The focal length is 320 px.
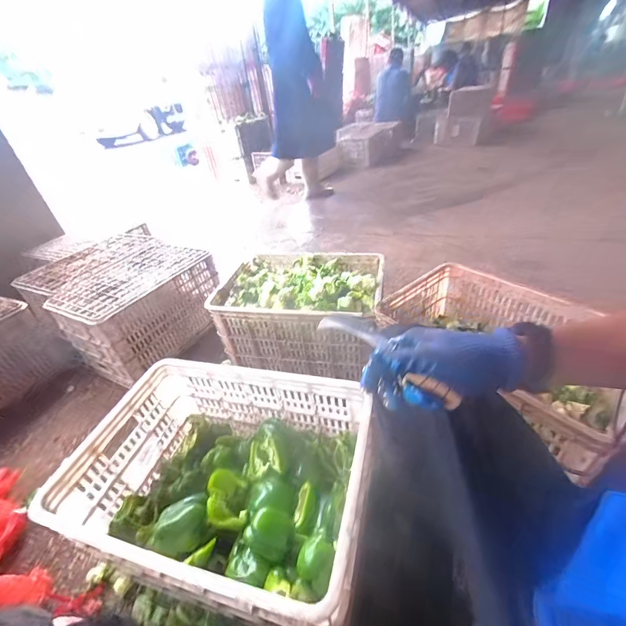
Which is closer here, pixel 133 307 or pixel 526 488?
pixel 526 488

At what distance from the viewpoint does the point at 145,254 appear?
4.143ft

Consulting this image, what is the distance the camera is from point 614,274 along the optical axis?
1381 mm

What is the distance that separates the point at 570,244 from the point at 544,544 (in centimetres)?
149.7

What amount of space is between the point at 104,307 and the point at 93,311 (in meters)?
0.029

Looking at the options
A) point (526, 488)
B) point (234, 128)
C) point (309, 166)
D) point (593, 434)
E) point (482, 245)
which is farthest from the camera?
point (234, 128)

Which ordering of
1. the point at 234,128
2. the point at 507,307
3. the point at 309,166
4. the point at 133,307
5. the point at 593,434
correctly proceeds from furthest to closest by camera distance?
the point at 234,128, the point at 309,166, the point at 133,307, the point at 507,307, the point at 593,434

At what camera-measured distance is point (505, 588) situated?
0.324 meters

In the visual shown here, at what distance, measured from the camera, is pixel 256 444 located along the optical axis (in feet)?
2.200

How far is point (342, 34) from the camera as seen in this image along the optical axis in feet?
5.979

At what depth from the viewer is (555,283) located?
1386 mm

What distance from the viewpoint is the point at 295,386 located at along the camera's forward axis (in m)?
0.656

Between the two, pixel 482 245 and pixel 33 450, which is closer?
pixel 33 450

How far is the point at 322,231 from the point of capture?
1.698 meters

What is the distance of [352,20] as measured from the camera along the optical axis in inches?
67.74

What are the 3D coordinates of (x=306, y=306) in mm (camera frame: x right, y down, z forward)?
(-18, -17, 864)

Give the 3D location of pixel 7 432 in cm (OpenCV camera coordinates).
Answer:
(-104.7, 41.1, 110.0)

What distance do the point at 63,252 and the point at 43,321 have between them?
445 millimetres

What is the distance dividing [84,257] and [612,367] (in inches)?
64.85

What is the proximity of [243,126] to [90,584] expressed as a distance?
7.746 ft

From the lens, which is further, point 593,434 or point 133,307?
point 133,307

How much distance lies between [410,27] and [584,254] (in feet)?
5.713

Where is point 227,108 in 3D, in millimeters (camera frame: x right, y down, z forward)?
(-613, -1465, 2295)
